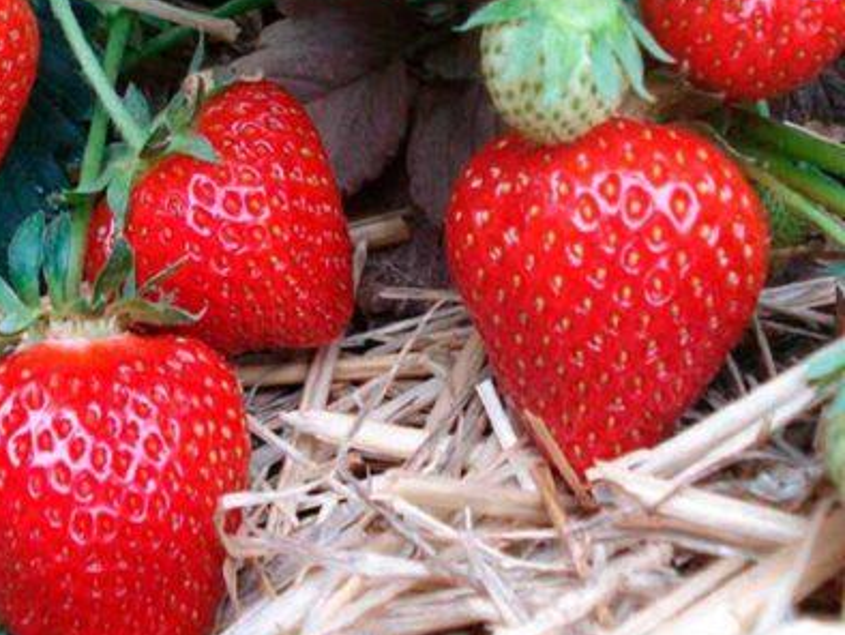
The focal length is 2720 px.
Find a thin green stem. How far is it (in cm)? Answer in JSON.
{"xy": [95, 151], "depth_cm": 35.0}
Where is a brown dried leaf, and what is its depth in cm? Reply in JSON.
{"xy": [344, 71], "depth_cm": 36.3}
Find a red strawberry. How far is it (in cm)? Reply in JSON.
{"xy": [91, 498], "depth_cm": 32.0}
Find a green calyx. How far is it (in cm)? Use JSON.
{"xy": [52, 292], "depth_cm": 33.5}
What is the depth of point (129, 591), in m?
0.323
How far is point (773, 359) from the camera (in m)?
0.339
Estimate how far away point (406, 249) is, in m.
0.368
